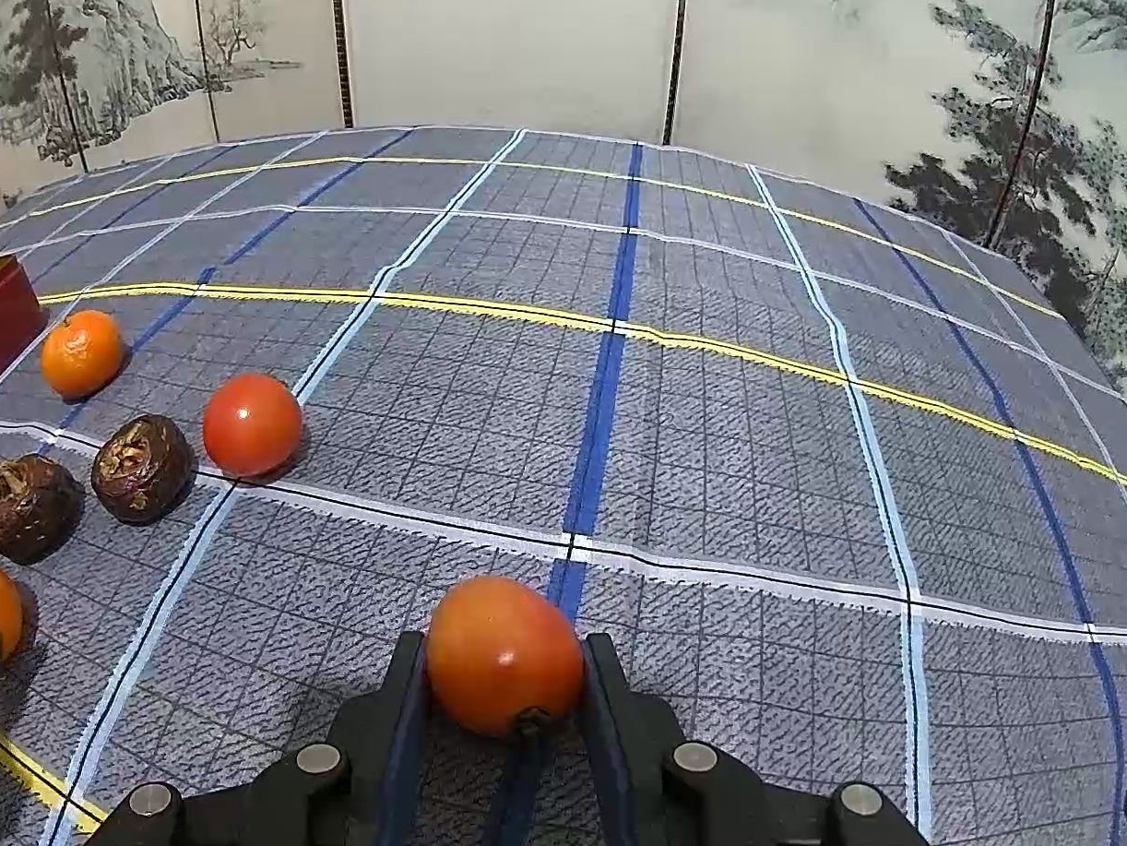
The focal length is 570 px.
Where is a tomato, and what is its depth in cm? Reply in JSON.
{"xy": [505, 653], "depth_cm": 10.0}
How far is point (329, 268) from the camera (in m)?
0.255
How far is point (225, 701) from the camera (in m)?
0.121
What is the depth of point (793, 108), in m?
0.547
